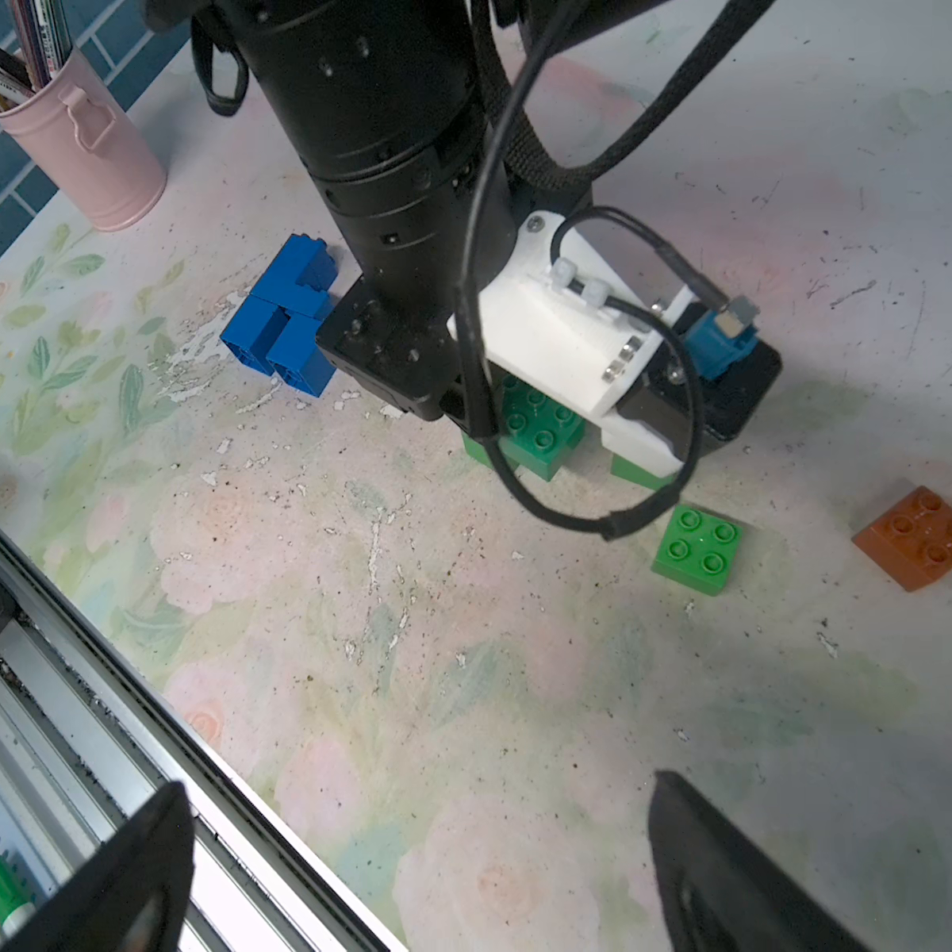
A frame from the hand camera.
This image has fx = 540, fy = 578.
Q: If we only count the gripper's forward direction, how far is the orange square brick at (919, 540) from the fingertips? Use mm. No need to be exact. Number only.
A: 143
Q: If we only count the gripper's forward direction, how far is the green square at (697, 547) from the fingertips? Use mm. No need to be exact. Number only.
A: 163
Q: The green square at (697, 547), left or right of the fingertips, and how much? Use mm. No need to be exact. Number only. Count right as positive.
A: 141
Q: Please report the left/right offset of the orange square brick at (919, 540) from the gripper. Use mm. No need to be exact. Number only. Positive means right.
A: 226
